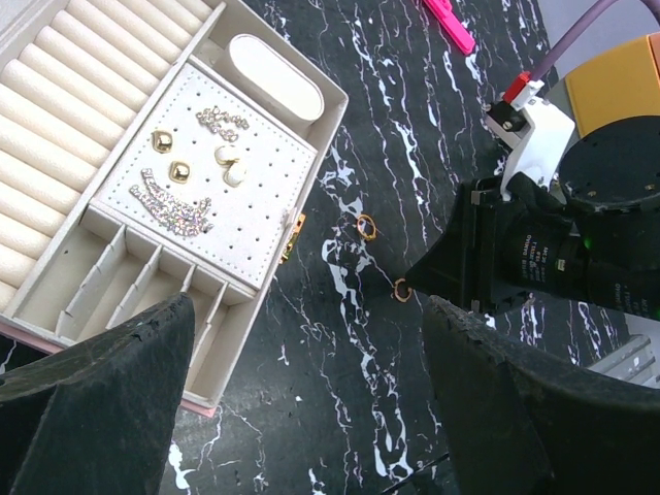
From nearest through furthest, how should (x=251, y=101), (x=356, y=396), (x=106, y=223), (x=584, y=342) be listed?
(x=106, y=223)
(x=251, y=101)
(x=356, y=396)
(x=584, y=342)

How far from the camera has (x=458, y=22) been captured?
0.564 m

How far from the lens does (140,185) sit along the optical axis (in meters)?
0.224

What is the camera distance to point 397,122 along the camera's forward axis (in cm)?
47.2

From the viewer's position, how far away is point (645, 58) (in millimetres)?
448

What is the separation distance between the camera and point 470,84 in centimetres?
57.0

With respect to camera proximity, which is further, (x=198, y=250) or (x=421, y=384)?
(x=421, y=384)

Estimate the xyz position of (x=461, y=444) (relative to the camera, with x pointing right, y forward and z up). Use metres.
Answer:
(0.032, 0.110, -0.048)

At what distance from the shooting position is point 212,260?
23.6cm

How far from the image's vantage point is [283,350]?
0.340m

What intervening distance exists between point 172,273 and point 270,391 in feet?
0.428

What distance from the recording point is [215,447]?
0.295 m

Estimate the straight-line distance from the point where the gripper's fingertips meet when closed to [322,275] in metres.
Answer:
0.227

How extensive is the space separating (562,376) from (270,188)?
212 millimetres

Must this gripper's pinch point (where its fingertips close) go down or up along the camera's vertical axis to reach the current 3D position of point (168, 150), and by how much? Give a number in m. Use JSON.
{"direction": "up", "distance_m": 0.072}

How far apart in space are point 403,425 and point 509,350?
33.1 centimetres

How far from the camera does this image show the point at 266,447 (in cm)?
31.7

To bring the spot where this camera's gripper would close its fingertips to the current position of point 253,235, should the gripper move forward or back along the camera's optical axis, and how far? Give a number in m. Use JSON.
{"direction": "forward", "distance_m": 0.105}

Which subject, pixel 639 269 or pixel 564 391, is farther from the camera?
pixel 639 269

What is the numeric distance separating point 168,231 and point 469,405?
0.173 m

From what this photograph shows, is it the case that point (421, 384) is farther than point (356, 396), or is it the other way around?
point (421, 384)

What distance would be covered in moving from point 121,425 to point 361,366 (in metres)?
0.306

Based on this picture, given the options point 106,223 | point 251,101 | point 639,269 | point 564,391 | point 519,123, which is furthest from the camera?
point 519,123

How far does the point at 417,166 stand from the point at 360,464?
0.964 ft

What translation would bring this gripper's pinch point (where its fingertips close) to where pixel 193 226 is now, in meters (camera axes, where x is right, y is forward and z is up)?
(-0.065, 0.085, 0.030)

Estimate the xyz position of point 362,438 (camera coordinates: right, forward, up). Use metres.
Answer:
(0.027, 0.367, -0.158)

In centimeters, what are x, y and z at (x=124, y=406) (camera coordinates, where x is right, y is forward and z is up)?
(-4.3, 9.1, -3.3)
